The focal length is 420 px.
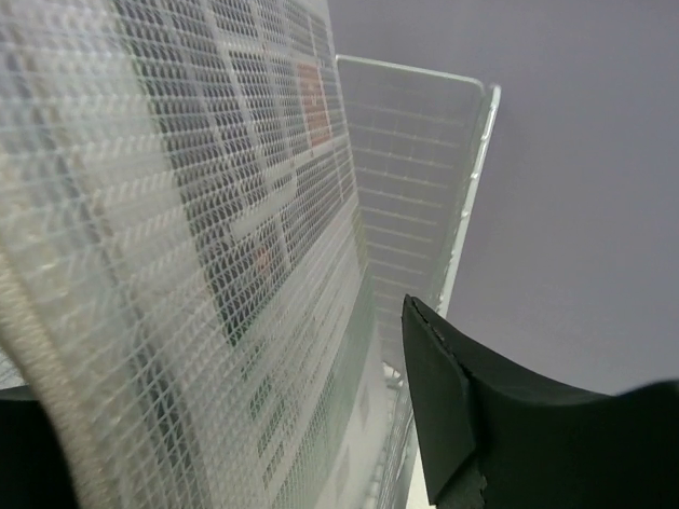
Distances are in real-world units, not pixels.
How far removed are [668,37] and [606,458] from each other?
0.801 ft

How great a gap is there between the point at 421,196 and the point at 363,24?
5.57 inches

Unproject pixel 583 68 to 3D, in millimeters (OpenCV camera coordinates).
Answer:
(134, -102, 231)

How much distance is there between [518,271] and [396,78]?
15.1 centimetres

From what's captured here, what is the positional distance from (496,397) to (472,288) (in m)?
0.26

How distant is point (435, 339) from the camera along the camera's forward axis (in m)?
0.10

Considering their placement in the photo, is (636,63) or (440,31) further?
(440,31)

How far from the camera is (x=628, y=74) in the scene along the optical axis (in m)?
0.22

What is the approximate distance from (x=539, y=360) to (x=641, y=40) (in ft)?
0.65

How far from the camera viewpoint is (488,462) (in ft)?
0.22

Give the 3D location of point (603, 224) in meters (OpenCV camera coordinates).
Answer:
(0.153, -0.017, 0.243)

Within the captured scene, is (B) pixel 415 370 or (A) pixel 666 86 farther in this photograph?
(A) pixel 666 86

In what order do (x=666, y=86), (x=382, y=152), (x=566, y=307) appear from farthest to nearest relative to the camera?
(x=382, y=152), (x=566, y=307), (x=666, y=86)

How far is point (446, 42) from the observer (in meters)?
0.28

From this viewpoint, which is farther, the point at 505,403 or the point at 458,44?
the point at 458,44

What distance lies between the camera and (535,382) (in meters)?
0.08

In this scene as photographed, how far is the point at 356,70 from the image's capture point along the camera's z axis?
0.885ft

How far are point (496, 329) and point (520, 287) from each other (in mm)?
40

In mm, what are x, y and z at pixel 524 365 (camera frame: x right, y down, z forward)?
(132, 79, 300)

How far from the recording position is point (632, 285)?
0.24 meters

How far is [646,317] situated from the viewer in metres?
0.24

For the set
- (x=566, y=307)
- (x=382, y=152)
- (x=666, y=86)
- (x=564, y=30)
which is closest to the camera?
(x=666, y=86)

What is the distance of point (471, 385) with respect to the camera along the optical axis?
0.08 meters
